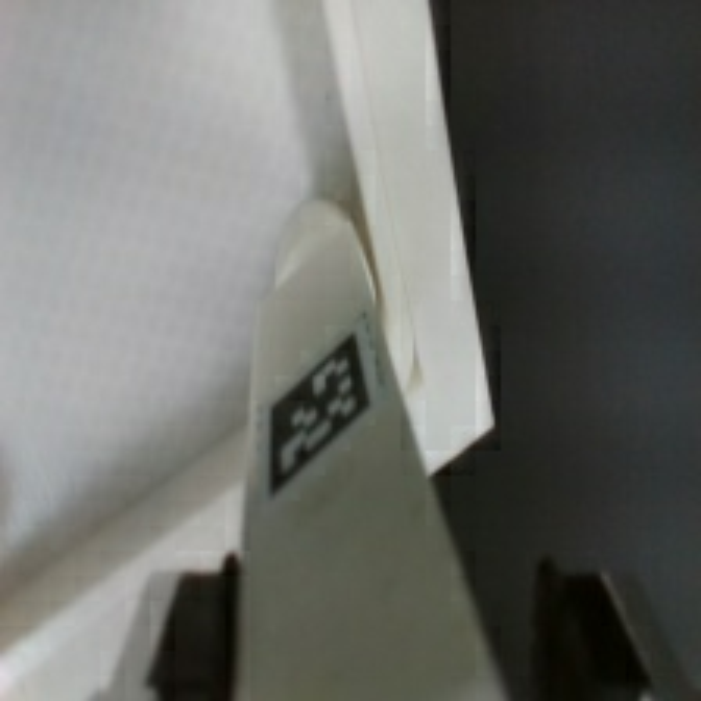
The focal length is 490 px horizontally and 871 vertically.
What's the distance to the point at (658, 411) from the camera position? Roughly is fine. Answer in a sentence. Its depth is about 21 centimeters.
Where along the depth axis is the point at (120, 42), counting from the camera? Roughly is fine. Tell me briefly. Looks like 16 centimeters.
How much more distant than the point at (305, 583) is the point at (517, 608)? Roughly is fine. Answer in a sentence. My estimate is 15 centimeters.
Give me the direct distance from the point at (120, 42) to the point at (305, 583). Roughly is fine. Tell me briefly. About 13 centimeters apart.
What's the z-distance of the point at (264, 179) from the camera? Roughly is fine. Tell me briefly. 17 centimeters.
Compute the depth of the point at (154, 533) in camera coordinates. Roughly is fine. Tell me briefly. 17 centimeters.
